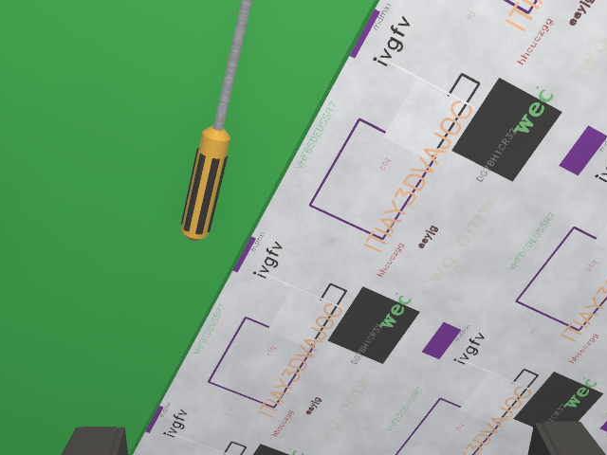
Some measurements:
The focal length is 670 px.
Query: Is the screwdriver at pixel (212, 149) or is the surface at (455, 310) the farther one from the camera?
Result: the surface at (455, 310)
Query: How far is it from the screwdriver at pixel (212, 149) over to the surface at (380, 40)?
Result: 679 mm
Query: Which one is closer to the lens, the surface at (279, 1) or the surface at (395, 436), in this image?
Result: the surface at (279, 1)
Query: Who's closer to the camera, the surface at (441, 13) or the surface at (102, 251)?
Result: the surface at (102, 251)
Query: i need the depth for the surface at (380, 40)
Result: 878 mm
